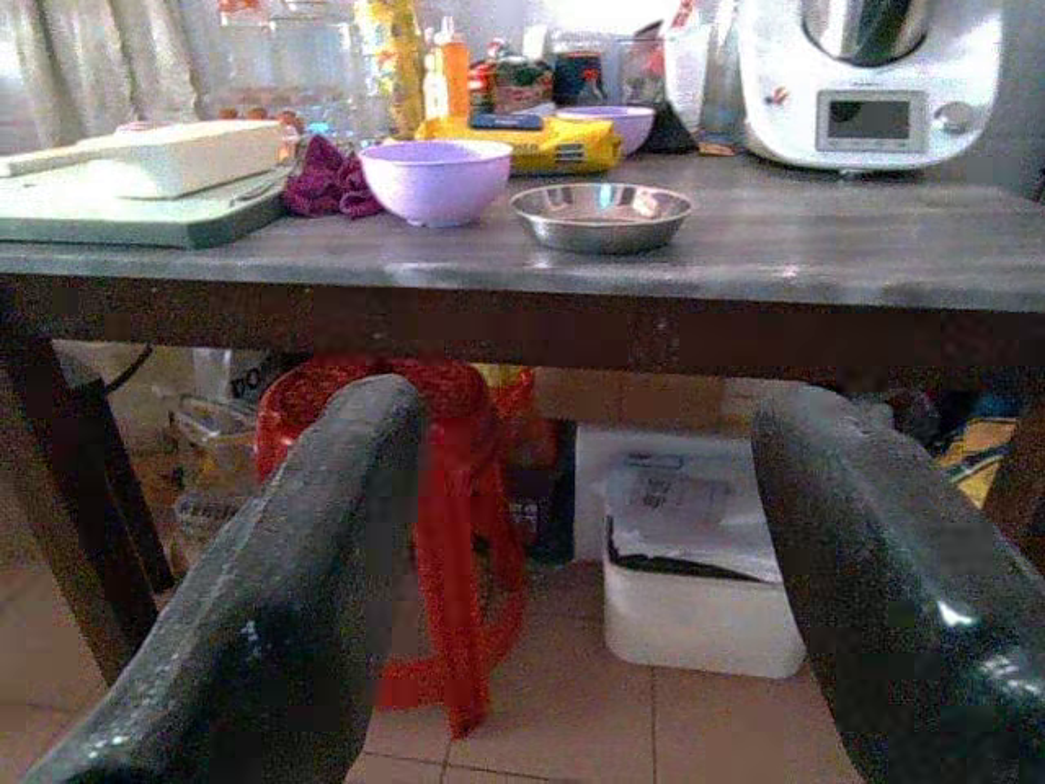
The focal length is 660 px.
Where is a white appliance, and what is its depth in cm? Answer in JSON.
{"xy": [858, 90], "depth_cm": 78.4}
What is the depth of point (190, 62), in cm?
109.5
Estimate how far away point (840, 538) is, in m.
0.074
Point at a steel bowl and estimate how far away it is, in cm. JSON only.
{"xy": [596, 208], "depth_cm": 60.1}
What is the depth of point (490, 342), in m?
0.539
